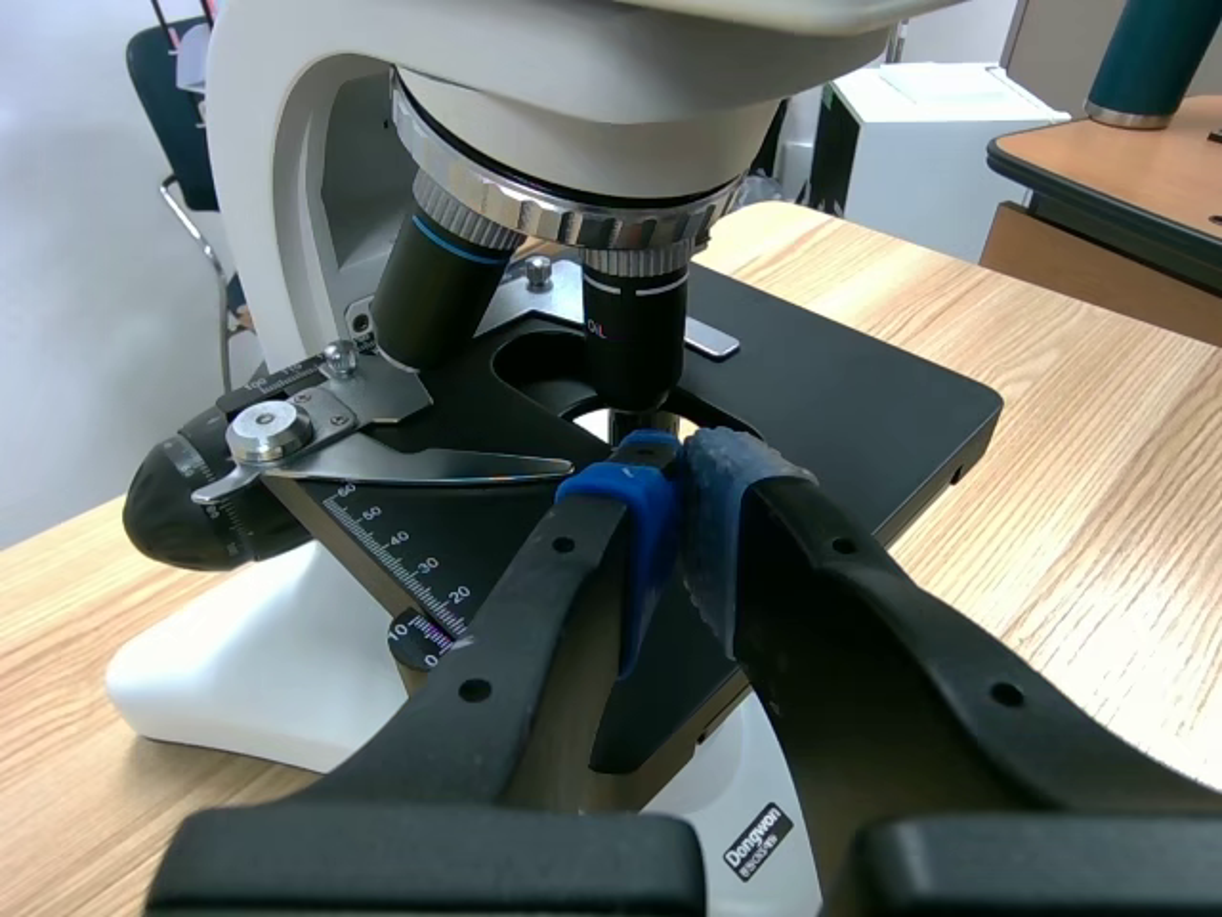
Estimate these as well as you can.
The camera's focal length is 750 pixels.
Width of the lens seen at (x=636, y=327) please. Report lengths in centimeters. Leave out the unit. 2.0
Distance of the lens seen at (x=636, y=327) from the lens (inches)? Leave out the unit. 6.0
